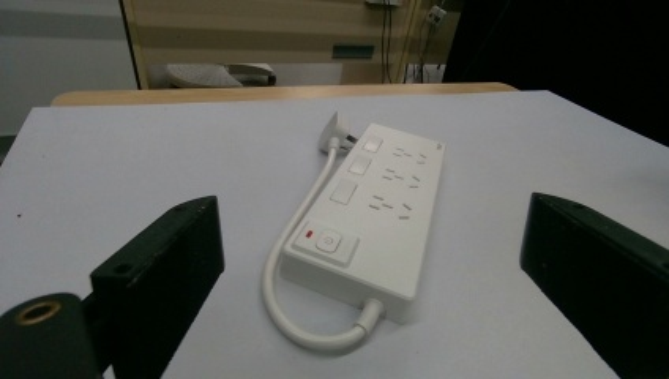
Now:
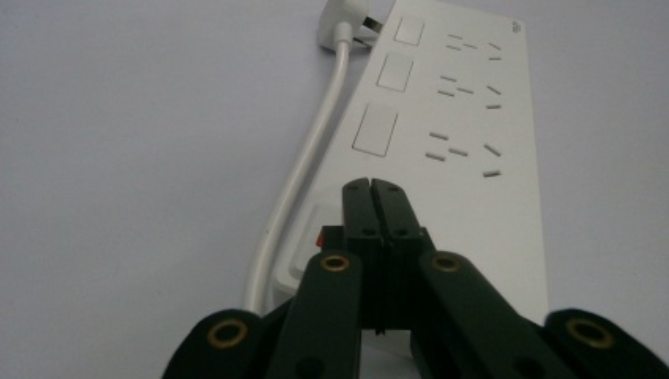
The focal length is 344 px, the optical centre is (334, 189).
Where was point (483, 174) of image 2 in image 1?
[399, 217]
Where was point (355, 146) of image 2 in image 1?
[331, 198]
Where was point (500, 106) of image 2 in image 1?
[418, 187]
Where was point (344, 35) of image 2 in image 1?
[334, 144]
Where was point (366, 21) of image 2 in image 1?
[348, 137]
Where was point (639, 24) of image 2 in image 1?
[532, 152]
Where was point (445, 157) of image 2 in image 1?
[379, 207]
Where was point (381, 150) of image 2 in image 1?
[345, 201]
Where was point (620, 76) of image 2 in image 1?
[511, 181]
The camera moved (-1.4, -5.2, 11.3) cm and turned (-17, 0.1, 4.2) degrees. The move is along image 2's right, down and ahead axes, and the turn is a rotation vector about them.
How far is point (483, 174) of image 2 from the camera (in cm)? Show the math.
In image 1: (399, 217)
Lens distortion: small
Corrected for the turn = (399, 217) rotated by (17, -0.1, -4.2) degrees = (398, 109)
Shift in x = 398 - 483 = -85 px
Pixels from centre = 398 - 334 = 64 px
Depth = (focal length · move right - pixels from centre · move ahead) / shift = (344 · (-1.4) - 64 · 11.3) / (-85) = (-481.6 - 723.2) / (-85) = -1204.8 / (-85) = 14.2 cm
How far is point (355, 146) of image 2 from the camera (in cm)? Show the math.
In image 1: (331, 198)
Lens distortion: small
Corrected for the turn = (331, 198) rotated by (17, -0.1, -4.2) degrees = (327, 94)
Shift in y = 94 - 146 = -52 px
Pixels from centre = 94 - 189 = -95 px
Depth = (focal length · move down - pixels from centre · move ahead) / shift = (344 · (-5.2) - (-95) · 11.3) / (-52) = (-1788.8 - (-1073.5)) / (-52) = -715.3 / (-52) = 13.8 cm
